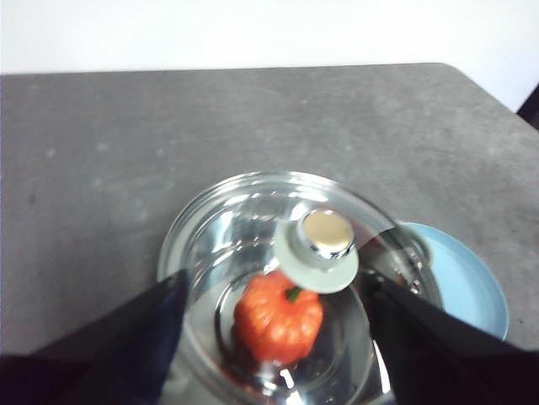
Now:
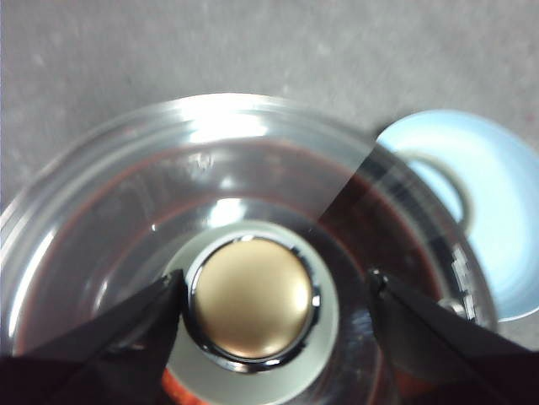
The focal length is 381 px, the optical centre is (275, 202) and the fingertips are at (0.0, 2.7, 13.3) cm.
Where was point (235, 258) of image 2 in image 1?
[321, 216]
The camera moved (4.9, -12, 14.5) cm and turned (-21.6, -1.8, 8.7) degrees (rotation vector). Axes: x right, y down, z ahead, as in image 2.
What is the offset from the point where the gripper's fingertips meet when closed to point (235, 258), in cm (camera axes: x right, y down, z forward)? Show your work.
Same point in image 1: (321, 216)
Lens distortion: small
Corrected for the turn = (321, 216) rotated by (21.6, 1.8, -8.7) degrees = (327, 59)
Parallax in y = 59 - 258 = -199 px
Pixels from centre = 59 - 202 = -143 px
Depth = (focal length · move down - pixels from centre · move ahead) / parallax = (381 · (-12) - (-143) · 14.5) / (-199) = (-4572 - (-2073.5)) / (-199) = -2498.5 / (-199) = 12.6 cm
Right of the camera = (x - centre x) · depth / focal length = (235 - 275) · 12.6 / 381 = -1.3 cm
Down from the camera = (y - centre y) · depth / focal length = (258 - 202) · 12.6 / 381 = 1.9 cm
Offset = (right, down, depth) - fingertips = (-1.3, 1.9, 12.6) - (0.0, 2.7, 13.3) = (-1.3, -0.8, -0.7) cm
Is that point where the fingertips would close? maybe
